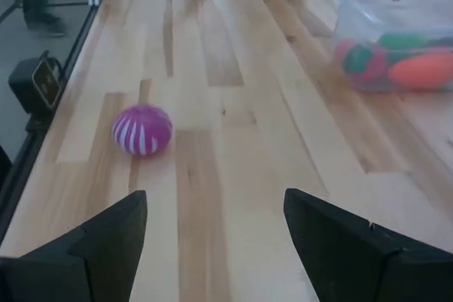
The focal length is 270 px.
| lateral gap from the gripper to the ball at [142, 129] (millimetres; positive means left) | +54 |
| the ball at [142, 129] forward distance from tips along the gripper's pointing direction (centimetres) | 14 |
